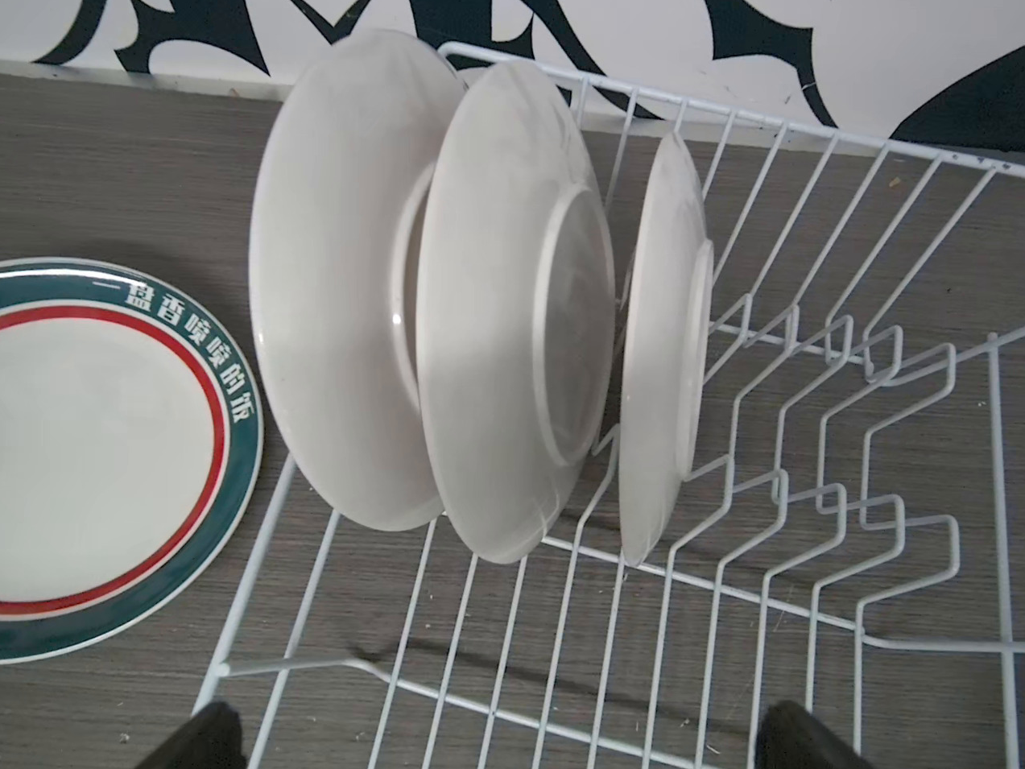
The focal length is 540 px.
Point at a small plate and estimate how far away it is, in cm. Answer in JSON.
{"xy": [59, 388], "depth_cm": 32.6}
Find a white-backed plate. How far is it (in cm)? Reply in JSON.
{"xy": [370, 106], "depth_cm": 18.9}
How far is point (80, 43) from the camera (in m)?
0.43
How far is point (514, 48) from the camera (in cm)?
40.5
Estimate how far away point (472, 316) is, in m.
0.17
